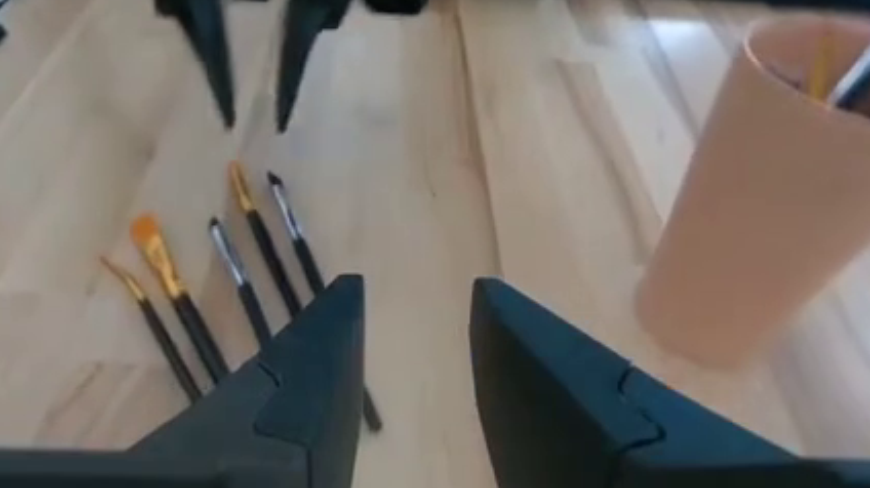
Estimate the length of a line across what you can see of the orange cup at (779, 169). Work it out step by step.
Physical size: about 7.1 cm
Edges: (715, 103), (858, 252)
Apparent size = sqrt((858 - 715)^2 + (252 - 103)^2) = 207 px
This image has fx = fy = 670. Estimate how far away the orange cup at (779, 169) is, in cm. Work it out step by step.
Distance = focal length * physical size / apparent size = 670 * 7.1 / 207 = 23.0 cm
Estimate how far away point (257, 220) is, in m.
0.330
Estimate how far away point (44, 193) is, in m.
0.336
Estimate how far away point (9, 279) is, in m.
0.295
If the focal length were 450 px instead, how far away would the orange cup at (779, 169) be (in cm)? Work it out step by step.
Distance = focal length * physical size / apparent size = 450 * 7.1 / 207 = 15.4 cm
